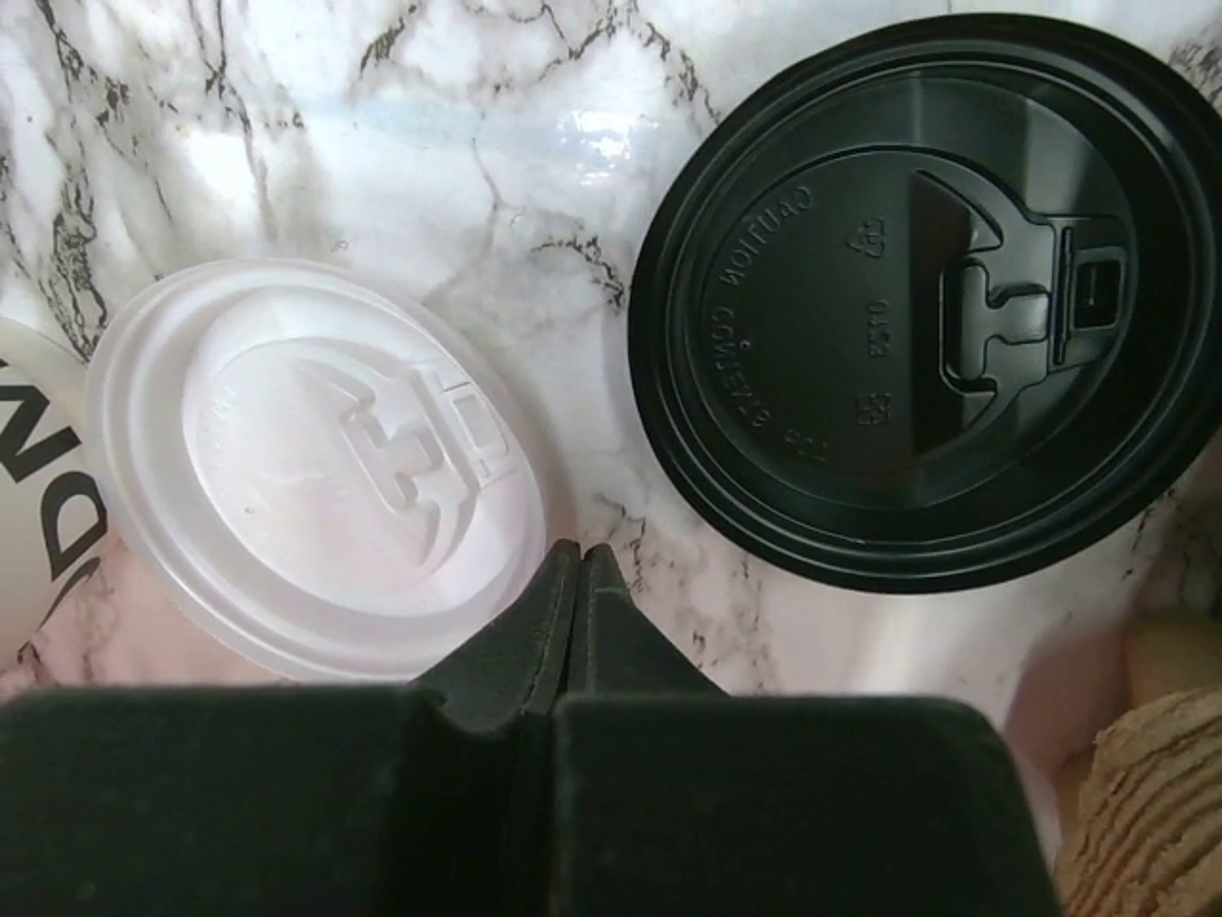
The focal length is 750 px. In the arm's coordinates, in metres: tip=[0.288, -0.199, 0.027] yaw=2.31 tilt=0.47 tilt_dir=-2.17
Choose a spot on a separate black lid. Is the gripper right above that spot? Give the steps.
Separate black lid: pixel (927, 344)
Spot straight below the gripper: (593, 530)
Error right in the picture ≈ 0.060 m
Error up in the picture ≈ 0.045 m
Picture right, in the arm's axes = (cos(yaw), sin(yaw)) = (cos(2.31), sin(2.31)) = (-0.674, 0.739)
Picture up, in the arm's axes = (-sin(yaw), cos(yaw)) = (-0.739, -0.674)
Move = error right × picture right + error up × picture up = 0.060 × (-0.674, 0.739) + 0.045 × (-0.739, -0.674) = (-0.074, 0.014) m
New position = tip + move = (0.288, -0.199) + (-0.074, 0.014) = (0.214, -0.185) m
Distance to move = √((-0.074)² + 0.014²) = 0.075 m
Lined up (within 0.02 m)? 0.075 ≥ 0.02, so no
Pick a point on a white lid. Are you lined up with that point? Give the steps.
White lid: pixel (308, 457)
Spot straight below the gripper: (593, 530)
Error right in the picture ≈ -0.059 m
Error up in the picture ≈ 0.017 m
Picture right, in the arm's axes = (cos(yaw), sin(yaw)) = (cos(2.31), sin(2.31)) = (-0.674, 0.739)
Picture up, in the arm's axes = (-sin(yaw), cos(yaw)) = (-0.739, -0.674)
Move = error right × picture right + error up × picture up = -0.059 × (-0.674, 0.739) + 0.017 × (-0.739, -0.674) = (0.027, -0.055) m
New position = tip + move = (0.288, -0.199) + (0.027, -0.055) = (0.315, -0.254) m
Distance to move = √(0.027² + (-0.055)²) = 0.061 m
Lined up (within 0.02 m)? 0.061 ≥ 0.02, so no
